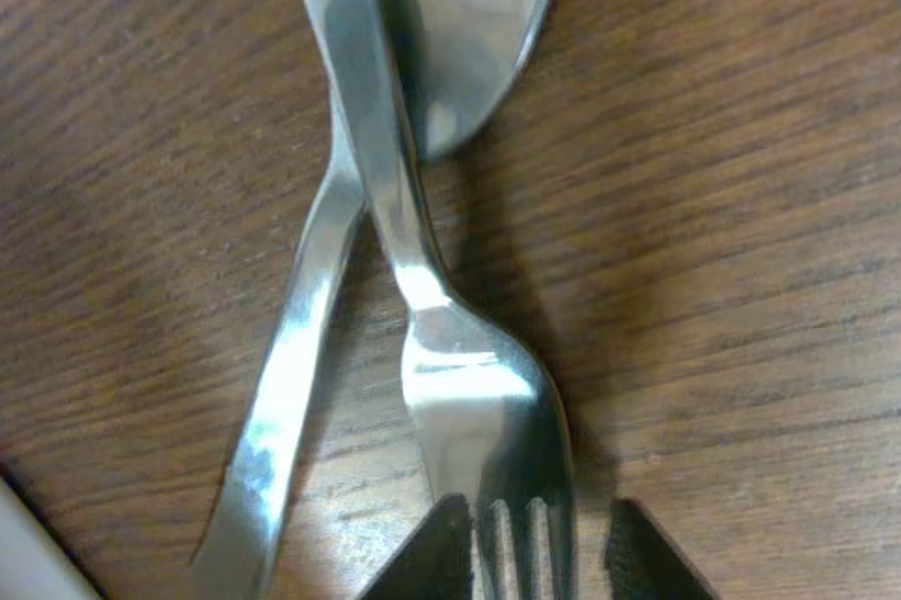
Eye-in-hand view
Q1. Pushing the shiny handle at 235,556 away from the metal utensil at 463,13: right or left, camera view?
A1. Left.

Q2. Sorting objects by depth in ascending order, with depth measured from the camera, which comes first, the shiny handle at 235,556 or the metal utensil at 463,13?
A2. The metal utensil.

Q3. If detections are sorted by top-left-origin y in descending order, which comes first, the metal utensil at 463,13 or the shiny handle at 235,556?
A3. The shiny handle.

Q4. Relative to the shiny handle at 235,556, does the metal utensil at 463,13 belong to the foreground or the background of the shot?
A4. The foreground.

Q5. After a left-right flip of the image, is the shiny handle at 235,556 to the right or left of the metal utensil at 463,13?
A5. Right.

